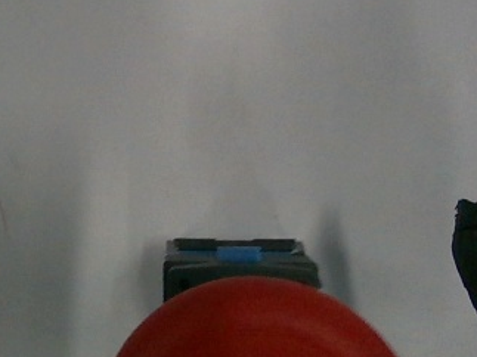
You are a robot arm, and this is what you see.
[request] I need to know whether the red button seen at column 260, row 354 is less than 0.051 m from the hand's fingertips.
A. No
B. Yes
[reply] B
